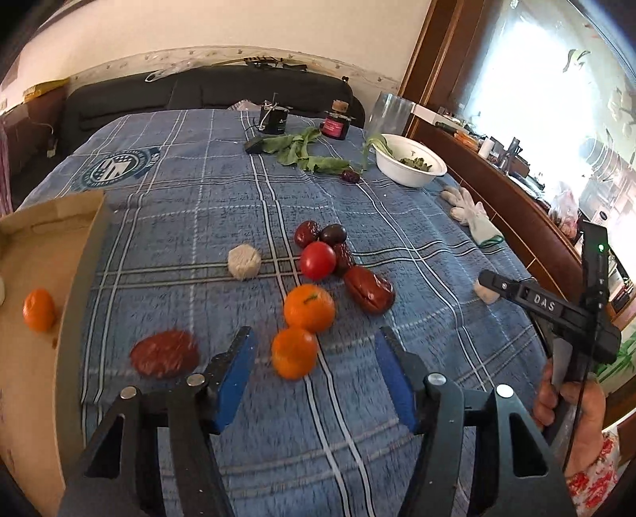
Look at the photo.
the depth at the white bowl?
43.6 centimeters
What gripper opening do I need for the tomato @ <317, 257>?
3.1 centimeters
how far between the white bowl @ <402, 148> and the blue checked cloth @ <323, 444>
50.3 centimeters
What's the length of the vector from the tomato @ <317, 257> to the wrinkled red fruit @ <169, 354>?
13.0 centimeters
